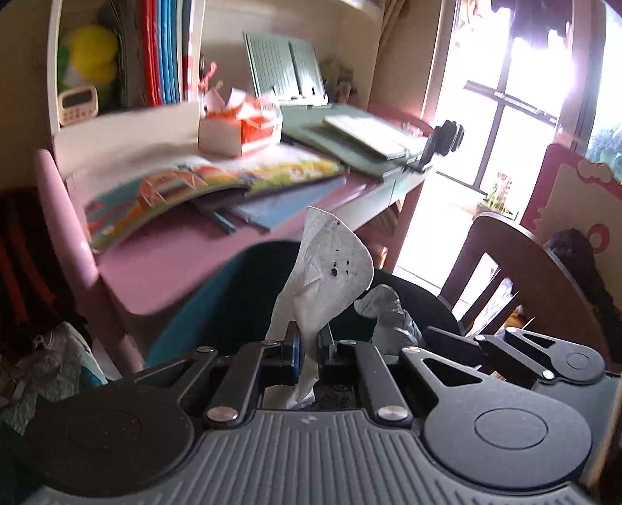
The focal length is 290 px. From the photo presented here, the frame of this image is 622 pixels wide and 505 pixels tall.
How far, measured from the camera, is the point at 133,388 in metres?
0.061

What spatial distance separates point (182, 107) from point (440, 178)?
8.842 ft

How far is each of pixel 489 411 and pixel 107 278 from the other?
0.278 metres

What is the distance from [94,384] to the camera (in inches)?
17.54

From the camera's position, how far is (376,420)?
56 millimetres

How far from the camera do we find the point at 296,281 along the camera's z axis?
13.5cm

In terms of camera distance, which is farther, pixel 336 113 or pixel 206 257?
pixel 336 113

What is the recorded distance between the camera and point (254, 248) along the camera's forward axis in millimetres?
279

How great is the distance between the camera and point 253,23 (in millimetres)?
657

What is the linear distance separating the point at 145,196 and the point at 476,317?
53.3cm

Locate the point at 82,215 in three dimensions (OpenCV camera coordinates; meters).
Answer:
(-0.256, -0.048, 0.257)

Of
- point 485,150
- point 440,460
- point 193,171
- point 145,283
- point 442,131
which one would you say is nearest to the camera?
point 440,460

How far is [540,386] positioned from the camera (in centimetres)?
10.9

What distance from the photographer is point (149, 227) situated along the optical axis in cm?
27.9

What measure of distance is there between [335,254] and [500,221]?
15.71 inches

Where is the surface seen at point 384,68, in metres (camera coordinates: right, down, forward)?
(0.319, -0.785, 0.999)

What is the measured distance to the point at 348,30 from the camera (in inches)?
36.48

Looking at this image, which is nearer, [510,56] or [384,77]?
[384,77]

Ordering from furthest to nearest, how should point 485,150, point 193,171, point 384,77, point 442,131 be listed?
point 485,150, point 384,77, point 442,131, point 193,171

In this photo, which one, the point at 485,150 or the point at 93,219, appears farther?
the point at 485,150

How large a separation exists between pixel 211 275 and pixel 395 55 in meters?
1.189

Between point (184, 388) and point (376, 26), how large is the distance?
1.280 meters

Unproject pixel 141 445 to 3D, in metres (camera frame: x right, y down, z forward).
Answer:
(-0.034, 0.039, 0.044)
